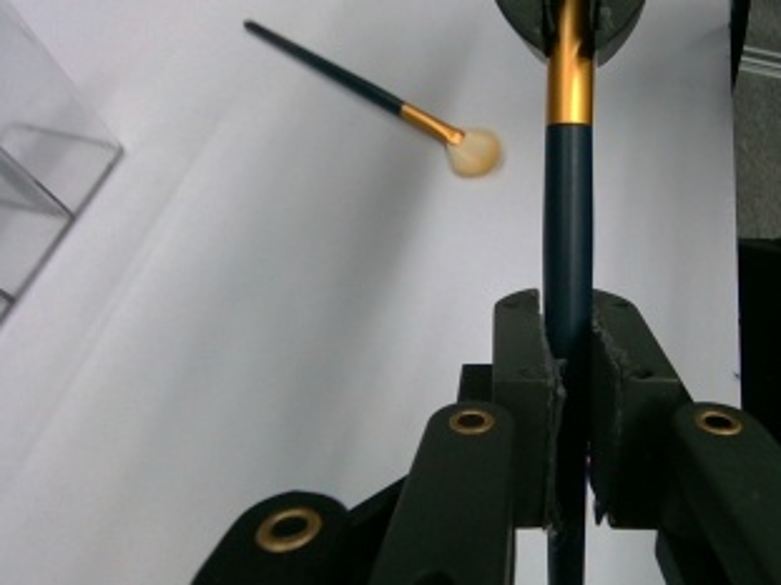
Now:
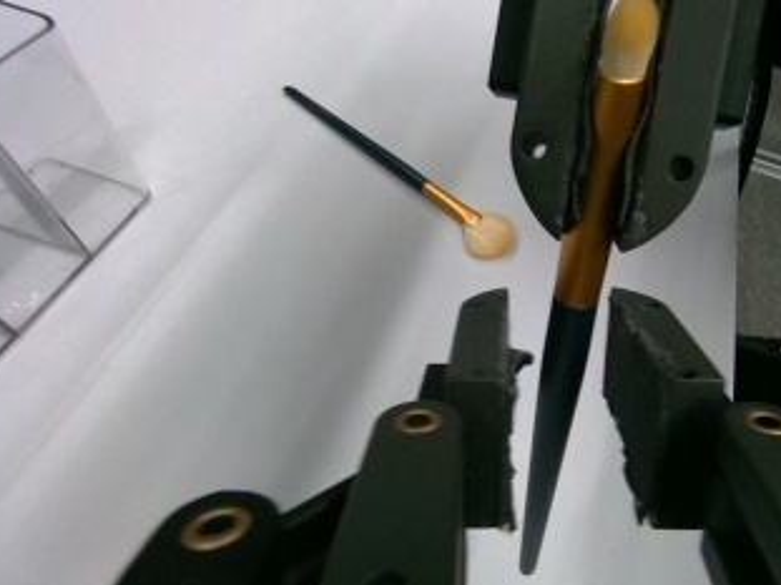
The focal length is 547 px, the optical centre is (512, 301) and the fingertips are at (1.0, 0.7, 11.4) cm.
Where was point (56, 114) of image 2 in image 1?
[14, 77]
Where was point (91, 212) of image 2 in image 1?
[67, 172]
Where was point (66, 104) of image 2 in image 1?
[22, 65]
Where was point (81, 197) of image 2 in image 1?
[54, 158]
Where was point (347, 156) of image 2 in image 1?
[319, 88]
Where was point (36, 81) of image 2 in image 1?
out of view
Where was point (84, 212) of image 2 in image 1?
[59, 173]
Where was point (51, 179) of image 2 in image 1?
[21, 144]
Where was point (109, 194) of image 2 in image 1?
[82, 153]
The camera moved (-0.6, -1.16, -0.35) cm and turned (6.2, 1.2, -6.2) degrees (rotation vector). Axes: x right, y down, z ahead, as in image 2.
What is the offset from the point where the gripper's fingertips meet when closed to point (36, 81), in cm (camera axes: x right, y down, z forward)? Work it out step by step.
In image 1: out of view, so can't triangulate
Estimated depth ≈ 18.6 cm
Right of the camera ≈ -16.4 cm
Down from the camera ≈ -7.6 cm
Offset = (right, down, depth) − fingertips = (-16.4, -7.6, 18.6) − (1.0, 0.7, 11.4) = (-17.4, -8.3, 7.2) cm
Between the fingers? no
